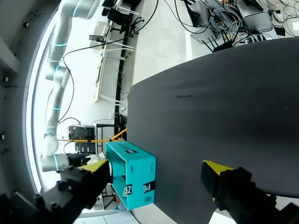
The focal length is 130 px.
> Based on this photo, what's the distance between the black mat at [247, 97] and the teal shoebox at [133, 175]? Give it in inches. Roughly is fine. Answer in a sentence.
The teal shoebox at [133, 175] lies at a distance from the black mat at [247, 97] of about 21 in.
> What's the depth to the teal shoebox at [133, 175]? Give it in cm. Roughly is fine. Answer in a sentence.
The camera sees the teal shoebox at [133, 175] at a depth of 51 cm.
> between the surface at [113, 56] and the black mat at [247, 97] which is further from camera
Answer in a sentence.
Of the two, the surface at [113, 56] and the black mat at [247, 97], the farther is the surface at [113, 56].
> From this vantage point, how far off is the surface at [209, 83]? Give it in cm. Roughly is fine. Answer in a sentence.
The camera is separated from the surface at [209, 83] by 36 cm.
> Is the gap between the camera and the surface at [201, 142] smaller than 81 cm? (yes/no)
yes
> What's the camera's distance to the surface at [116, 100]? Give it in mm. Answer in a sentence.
The camera sees the surface at [116, 100] at a depth of 3202 mm.
